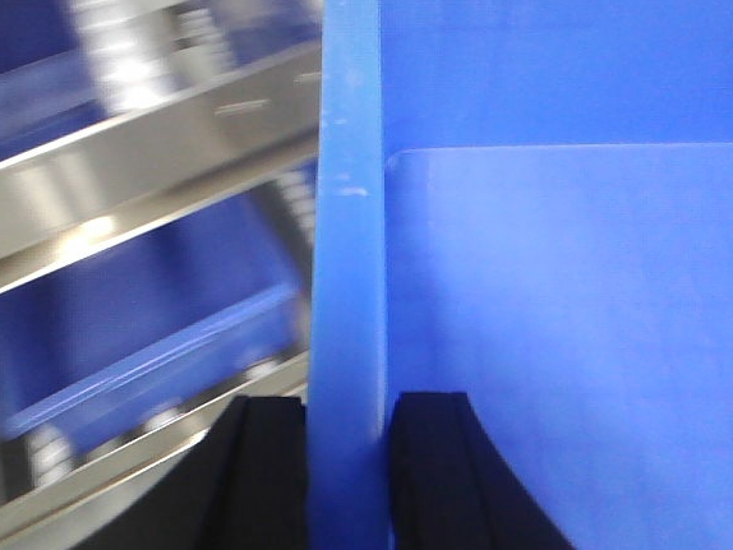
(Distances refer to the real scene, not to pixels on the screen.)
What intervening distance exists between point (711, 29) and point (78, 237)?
379mm

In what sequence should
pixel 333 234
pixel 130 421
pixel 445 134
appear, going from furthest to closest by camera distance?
pixel 130 421
pixel 445 134
pixel 333 234

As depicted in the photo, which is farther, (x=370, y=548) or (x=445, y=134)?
(x=445, y=134)

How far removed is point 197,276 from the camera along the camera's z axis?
90.0cm

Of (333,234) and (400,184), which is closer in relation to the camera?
(333,234)

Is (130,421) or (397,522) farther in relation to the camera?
(130,421)

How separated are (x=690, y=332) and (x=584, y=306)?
1.88 inches

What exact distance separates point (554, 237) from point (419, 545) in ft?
0.833

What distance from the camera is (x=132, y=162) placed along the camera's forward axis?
37.9 cm

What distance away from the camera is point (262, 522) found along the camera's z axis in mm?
80

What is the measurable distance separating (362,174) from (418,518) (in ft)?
0.214

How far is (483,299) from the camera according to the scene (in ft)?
0.993

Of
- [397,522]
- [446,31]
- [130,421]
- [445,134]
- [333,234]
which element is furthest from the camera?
[130,421]

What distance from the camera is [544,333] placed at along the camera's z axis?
29.4 cm

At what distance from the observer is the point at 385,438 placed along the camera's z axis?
0.105 meters

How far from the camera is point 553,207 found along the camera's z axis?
315mm

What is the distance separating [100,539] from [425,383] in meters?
0.218

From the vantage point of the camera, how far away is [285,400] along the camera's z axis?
0.353 ft

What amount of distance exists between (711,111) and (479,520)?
307 mm

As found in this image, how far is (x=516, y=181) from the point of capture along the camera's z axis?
12.62 inches

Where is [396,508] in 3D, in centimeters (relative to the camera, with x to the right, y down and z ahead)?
(0.4, 3.4, 9.4)

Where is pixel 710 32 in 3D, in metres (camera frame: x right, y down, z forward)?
(0.145, -0.103, 0.273)

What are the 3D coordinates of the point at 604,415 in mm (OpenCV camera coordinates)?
(101, 60, 279)
